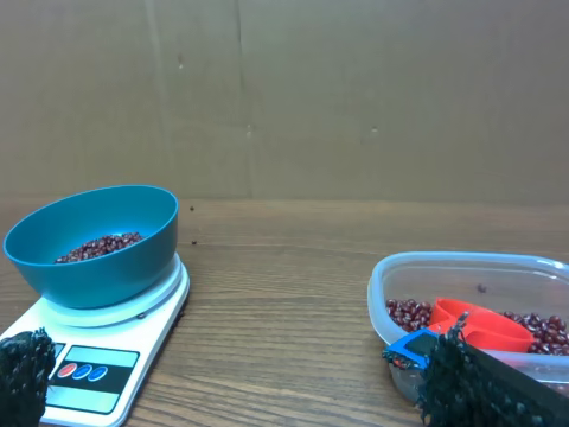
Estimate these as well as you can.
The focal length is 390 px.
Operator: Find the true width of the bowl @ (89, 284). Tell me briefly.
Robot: Around 13.8 centimeters across.
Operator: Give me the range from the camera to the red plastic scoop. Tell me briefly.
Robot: The camera is 27.2 centimeters from the red plastic scoop.
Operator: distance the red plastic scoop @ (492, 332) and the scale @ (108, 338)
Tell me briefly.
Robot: Roughly 30.6 centimeters.
